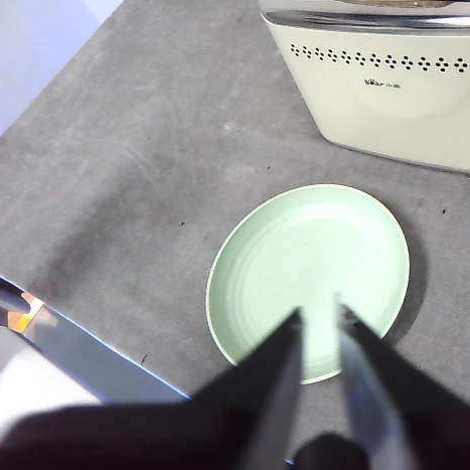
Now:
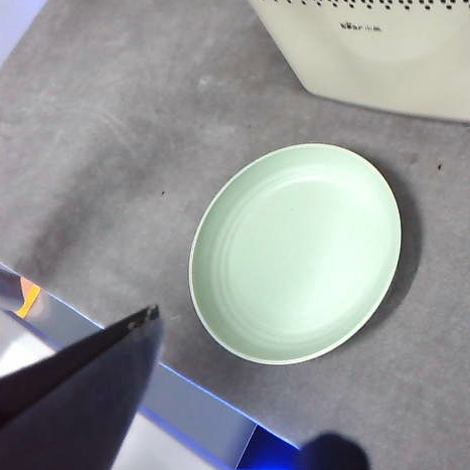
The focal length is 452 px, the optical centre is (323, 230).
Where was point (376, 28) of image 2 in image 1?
[396, 85]
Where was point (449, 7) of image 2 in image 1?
[461, 70]
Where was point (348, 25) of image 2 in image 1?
[371, 82]
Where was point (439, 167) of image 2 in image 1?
[443, 211]
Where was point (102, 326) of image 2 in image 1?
[113, 348]
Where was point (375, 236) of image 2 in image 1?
[384, 270]
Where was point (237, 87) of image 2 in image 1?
[258, 132]
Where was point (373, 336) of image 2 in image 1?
hidden
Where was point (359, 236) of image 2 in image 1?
[369, 269]
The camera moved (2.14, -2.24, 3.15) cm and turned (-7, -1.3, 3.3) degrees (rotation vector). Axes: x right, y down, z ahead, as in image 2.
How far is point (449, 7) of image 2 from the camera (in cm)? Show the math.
In image 1: (461, 70)
Lens distortion: small
With the camera's turn undone = (461, 70) rotated by (7, 1.3, -3.3) degrees = (468, -5)
Parallax in x = 468 - 449 = 19 px
Pixels from centre = 468 - 323 = 145 px
Depth = (focal length × move right - pixels from centre × move ahead) / parallax = (452 × 2.14 - 145 × 3.15) / 19 = (967.28 - 456.75) / 19 = 510.53 / 19 = 26.9 cm
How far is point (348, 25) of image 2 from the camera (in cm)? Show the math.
In image 1: (371, 82)
Lens distortion: small
With the camera's turn undone = (371, 82) rotated by (7, 1.3, -3.3) degrees = (373, 15)
Parallax in x = 373 - 348 = 25 px
Pixels from centre = 373 - 323 = 50 px
Depth = (focal length × move right - pixels from centre × move ahead) / parallax = (452 × 2.14 - 50 × 3.15) / 25 = (967.28 - 157.5) / 25 = 809.78 / 25 = 32.4 cm
